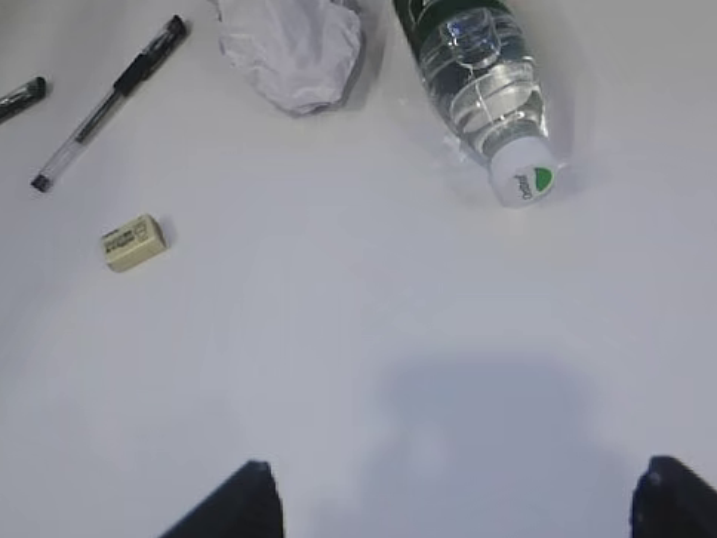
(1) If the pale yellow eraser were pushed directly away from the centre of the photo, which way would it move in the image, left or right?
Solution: left
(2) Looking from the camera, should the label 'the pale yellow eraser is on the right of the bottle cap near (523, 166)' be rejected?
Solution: yes
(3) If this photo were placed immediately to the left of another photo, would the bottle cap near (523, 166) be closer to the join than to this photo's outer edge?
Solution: yes
